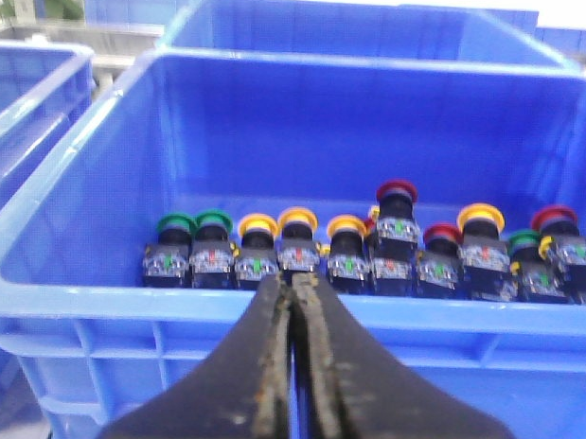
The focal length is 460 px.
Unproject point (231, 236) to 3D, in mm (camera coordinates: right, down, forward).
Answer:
(-62, 17, 468)

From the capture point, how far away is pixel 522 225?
1.697 ft

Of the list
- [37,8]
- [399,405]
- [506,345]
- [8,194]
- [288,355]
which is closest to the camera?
[399,405]

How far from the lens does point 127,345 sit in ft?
0.625

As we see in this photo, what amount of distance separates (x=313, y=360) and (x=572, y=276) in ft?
1.224

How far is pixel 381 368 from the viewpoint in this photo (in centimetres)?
7.4

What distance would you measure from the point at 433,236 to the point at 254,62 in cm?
23.3

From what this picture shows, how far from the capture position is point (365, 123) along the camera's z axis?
1.522 ft

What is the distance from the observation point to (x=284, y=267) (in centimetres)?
41.4

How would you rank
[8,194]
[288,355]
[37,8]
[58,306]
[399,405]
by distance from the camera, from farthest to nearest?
1. [37,8]
2. [8,194]
3. [58,306]
4. [288,355]
5. [399,405]

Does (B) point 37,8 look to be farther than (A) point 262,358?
Yes

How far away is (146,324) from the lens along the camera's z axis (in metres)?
0.184

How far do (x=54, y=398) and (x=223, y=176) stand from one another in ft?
1.028

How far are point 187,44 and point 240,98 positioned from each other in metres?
0.146

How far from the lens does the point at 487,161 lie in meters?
0.495

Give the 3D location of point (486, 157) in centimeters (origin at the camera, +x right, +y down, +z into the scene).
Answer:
(20.4, -6.6, 49.3)

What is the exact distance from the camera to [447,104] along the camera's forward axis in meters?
0.452

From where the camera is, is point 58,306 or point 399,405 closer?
point 399,405

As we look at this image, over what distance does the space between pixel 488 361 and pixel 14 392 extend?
0.923ft

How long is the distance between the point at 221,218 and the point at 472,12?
1.724ft

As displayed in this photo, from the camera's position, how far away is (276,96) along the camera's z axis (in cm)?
44.4

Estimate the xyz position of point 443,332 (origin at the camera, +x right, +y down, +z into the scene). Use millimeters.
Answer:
(61, 46, 193)

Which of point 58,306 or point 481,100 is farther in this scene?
point 481,100
